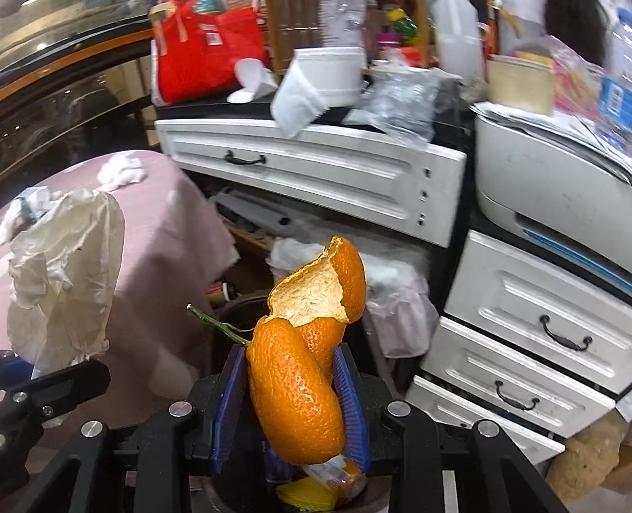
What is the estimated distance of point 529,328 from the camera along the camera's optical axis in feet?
1.297

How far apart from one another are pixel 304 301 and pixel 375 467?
0.260 feet

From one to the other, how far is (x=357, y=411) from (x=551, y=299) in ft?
1.424

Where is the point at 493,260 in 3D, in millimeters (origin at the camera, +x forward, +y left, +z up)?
(385, -256, -2)

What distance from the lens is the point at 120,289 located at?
0.642 ft

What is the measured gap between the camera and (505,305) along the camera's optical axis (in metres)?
0.406

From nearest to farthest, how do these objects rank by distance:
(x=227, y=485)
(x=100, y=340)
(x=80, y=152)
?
(x=100, y=340)
(x=227, y=485)
(x=80, y=152)

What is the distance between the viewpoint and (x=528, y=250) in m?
0.350

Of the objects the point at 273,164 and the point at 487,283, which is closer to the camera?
the point at 487,283

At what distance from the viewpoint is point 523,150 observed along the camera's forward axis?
0.257 meters

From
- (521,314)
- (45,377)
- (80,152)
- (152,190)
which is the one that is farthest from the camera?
(80,152)

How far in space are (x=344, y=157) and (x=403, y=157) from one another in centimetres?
9.7

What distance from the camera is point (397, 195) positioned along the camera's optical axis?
16.63 inches

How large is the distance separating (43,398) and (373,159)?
0.437 m

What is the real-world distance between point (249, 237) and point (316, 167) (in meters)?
0.349

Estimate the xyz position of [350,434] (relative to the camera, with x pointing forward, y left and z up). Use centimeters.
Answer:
(7.7, -1.1, -5.1)

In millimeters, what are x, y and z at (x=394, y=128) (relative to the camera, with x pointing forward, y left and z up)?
(324, -93, 149)

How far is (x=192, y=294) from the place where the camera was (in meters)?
0.314

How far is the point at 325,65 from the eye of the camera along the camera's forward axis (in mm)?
375

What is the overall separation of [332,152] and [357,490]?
518mm

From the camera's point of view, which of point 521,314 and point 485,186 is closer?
point 485,186

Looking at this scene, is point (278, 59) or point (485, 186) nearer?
point (485, 186)

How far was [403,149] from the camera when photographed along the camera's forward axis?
37.5 centimetres
